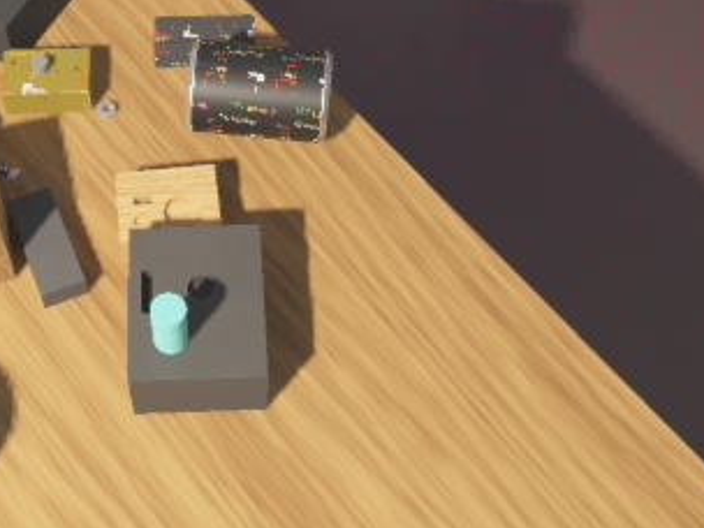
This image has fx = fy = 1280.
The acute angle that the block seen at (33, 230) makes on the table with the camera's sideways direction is 65 deg.
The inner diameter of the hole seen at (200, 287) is 18 mm.
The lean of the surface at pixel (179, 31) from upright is 90 deg.
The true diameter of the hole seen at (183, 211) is 30 mm.
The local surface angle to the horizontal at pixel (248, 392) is 90 deg.
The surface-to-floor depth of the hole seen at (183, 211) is 6 mm.
